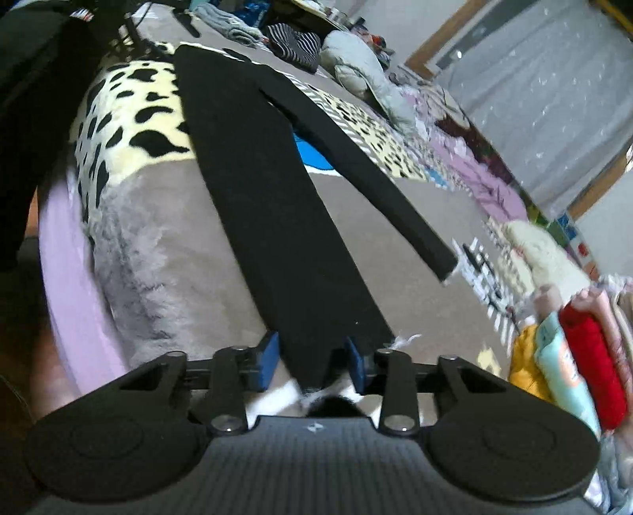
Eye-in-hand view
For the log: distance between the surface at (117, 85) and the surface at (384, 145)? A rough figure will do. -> 52 centimeters.
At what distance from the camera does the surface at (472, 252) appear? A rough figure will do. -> 53 centimeters.
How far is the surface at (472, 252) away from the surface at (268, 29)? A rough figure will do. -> 77 centimeters.
